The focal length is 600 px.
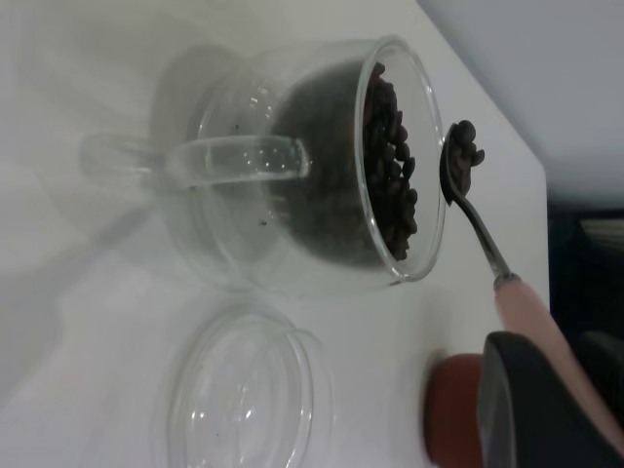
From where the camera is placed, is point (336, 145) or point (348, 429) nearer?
point (336, 145)

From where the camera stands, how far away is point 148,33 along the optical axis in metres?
0.221

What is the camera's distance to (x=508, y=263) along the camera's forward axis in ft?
2.426

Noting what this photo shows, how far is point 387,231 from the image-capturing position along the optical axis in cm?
22.3

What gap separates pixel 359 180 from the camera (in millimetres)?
186

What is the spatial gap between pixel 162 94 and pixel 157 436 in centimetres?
12.6

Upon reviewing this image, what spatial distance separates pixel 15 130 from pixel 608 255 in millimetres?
1380

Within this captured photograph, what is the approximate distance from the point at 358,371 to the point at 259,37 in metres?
0.194

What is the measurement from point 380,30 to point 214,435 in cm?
29.7

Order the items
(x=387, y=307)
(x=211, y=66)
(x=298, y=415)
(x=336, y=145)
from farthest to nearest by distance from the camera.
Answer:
(x=387, y=307)
(x=298, y=415)
(x=211, y=66)
(x=336, y=145)

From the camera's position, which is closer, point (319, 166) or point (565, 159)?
point (319, 166)

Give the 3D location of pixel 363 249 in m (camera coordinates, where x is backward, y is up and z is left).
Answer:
(-0.201, -0.003, -0.015)

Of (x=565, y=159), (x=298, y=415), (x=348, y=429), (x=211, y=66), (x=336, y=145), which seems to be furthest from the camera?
(x=565, y=159)

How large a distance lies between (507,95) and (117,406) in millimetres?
651

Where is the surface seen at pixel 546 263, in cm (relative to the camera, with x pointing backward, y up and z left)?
(-99.9, -3.8, -37.8)

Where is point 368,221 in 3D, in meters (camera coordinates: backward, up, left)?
(-0.192, 0.006, -0.016)

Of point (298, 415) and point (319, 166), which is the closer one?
point (319, 166)

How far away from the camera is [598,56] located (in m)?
0.642

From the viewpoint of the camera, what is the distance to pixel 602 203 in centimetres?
121.0

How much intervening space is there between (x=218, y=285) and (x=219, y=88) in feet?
0.275

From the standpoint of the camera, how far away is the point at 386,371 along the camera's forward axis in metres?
0.387

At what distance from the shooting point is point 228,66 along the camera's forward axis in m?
0.262

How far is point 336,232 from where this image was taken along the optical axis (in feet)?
0.664
